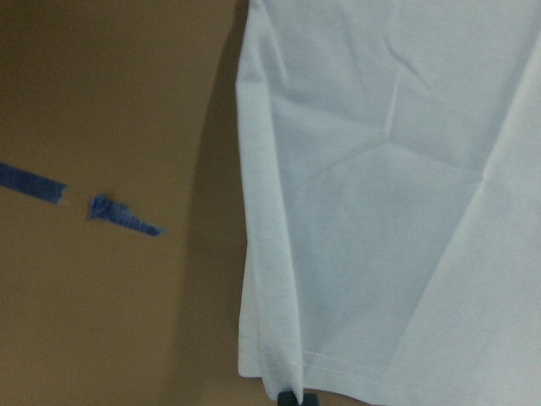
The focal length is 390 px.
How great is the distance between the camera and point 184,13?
17.0 centimetres

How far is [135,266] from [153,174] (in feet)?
0.153

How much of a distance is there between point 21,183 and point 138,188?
5.1 centimetres

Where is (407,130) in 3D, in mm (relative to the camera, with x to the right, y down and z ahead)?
(69, -37, 197)

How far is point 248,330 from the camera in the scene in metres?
0.205

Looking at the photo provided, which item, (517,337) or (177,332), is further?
(517,337)

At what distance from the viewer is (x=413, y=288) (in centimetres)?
22.0

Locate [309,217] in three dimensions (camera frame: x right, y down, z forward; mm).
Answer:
(20, 6, 202)

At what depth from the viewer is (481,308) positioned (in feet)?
0.756

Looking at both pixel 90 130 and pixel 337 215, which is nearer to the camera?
pixel 90 130

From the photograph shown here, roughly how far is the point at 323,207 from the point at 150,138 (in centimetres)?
9.1

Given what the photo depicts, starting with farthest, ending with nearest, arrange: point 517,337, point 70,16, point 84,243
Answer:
point 517,337, point 84,243, point 70,16

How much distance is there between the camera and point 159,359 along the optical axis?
205mm

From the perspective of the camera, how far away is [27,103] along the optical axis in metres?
0.169

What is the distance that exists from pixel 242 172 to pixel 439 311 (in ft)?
0.460

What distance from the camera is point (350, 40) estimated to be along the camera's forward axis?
7.22 inches

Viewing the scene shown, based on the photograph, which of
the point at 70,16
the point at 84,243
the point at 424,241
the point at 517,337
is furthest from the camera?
the point at 517,337

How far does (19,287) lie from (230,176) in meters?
0.113

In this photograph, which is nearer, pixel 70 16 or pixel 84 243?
pixel 70 16

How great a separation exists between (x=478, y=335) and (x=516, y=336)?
26 mm

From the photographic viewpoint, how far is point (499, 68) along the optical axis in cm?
19.8

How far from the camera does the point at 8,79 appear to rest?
166 millimetres

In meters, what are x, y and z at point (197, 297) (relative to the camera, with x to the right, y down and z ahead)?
(-0.037, 0.047, 0.201)
